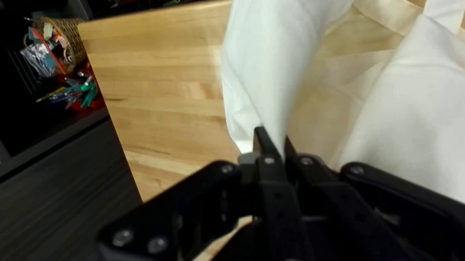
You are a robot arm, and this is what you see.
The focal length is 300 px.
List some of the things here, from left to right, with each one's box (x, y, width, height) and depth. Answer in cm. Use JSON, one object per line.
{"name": "clear plastic bag", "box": [20, 43, 37, 35], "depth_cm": 87.3}
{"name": "wicker basket", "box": [41, 17, 46, 50], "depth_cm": 83.2}

